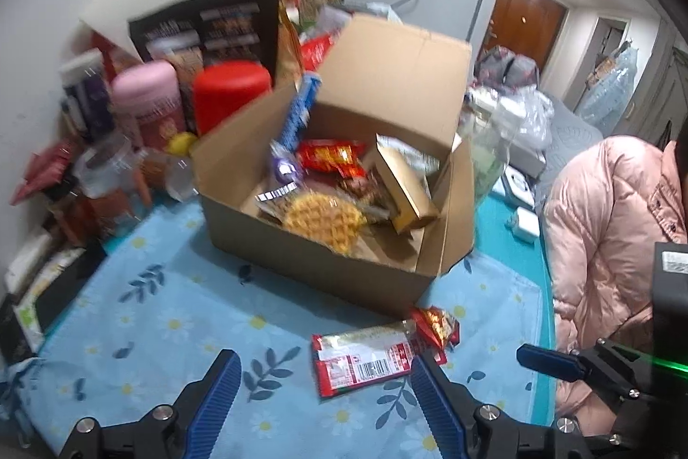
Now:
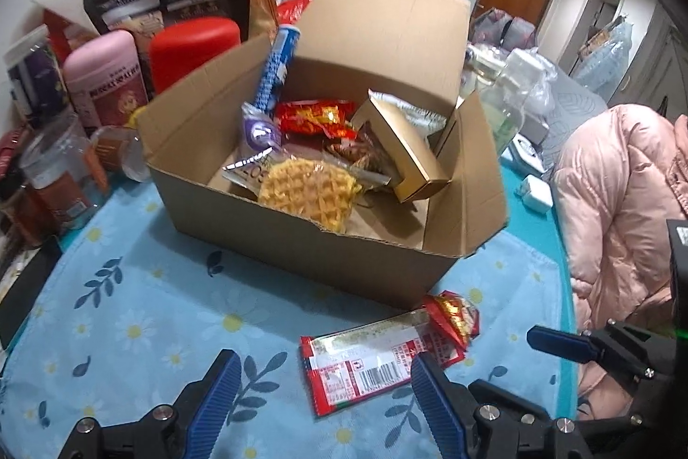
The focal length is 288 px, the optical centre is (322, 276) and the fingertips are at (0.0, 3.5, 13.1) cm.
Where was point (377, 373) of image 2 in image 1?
[371, 367]
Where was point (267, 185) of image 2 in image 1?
[291, 214]
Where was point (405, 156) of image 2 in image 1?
[401, 195]
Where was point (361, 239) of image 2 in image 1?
[364, 261]
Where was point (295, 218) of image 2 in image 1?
[313, 242]
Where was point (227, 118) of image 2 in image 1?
[258, 154]
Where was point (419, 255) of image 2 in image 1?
[407, 274]
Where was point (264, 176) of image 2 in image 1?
[288, 206]
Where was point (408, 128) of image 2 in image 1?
[406, 170]
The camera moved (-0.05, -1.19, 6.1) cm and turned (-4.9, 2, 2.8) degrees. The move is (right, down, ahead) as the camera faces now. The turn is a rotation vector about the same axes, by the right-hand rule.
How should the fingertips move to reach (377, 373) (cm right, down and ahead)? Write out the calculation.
Same point in image 1: (371, 367)
Lens distortion: small
Corrected for the turn = (371, 367) rotated by (4.9, -2, -2.8) degrees = (363, 338)
Disparity in y = 338 - 373 = -35 px
Pixels from centre = 338 - 276 = 62 px
Depth = (focal length * move down - pixels from centre * move ahead) / disparity = (288 * (-1.19) - 62 * 6.1) / (-35) = (-342.72 - 378.2) / (-35) = -720.92 / (-35) = 20.6 cm
Right of the camera ~ 4.1 cm
Down from the camera ~ 7.3 cm
From the fingertips = (right, down, depth) - fingertips = (4.1, 7.3, 20.6) - (0.0, 3.5, 13.1) = (4.1, 3.8, 7.5) cm
Would the fingertips close on that exact spot? no
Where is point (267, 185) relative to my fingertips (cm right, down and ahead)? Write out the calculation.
Same point in image 1: (291, 214)
Lens distortion: small
Corrected for the turn = (291, 214) rotated by (4.9, -2, -2.8) degrees = (276, 189)
Disparity in x = 276 - 267 = 9 px, too small to triangulate
Depth ~ 23.6 cm
Right of the camera ~ -4.7 cm
Down from the camera ~ -7.8 cm
From the fingertips = (right, down, depth) - fingertips = (-4.7, -7.8, 23.6) - (0.0, 3.5, 13.1) = (-4.7, -11.3, 10.5) cm
Would the fingertips close on that exact spot? no
